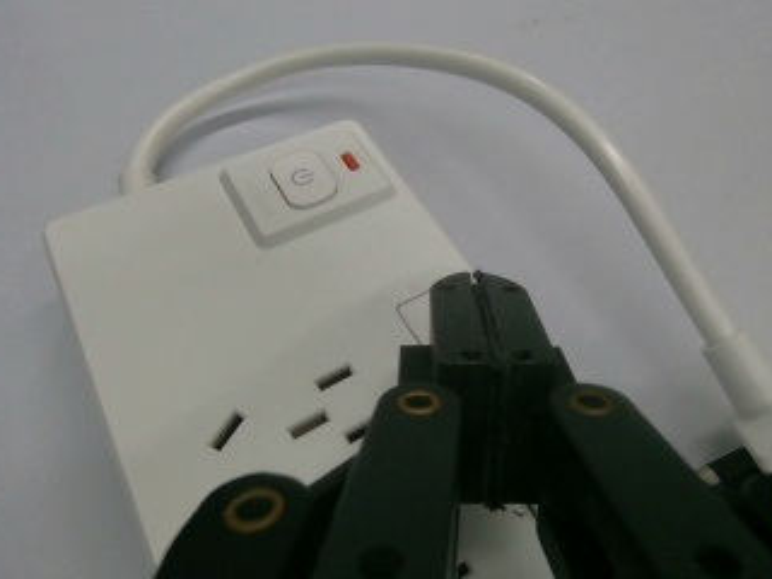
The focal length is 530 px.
**Question:** Estimate depth: the white power strip near (247,276). (in centimeters) Leave out the unit.
**Answer:** 12.1

**Question:** gripper aperture needed for the white power button near (300,174)? (in centimeters) Leave out the unit.
**Answer:** 1.3

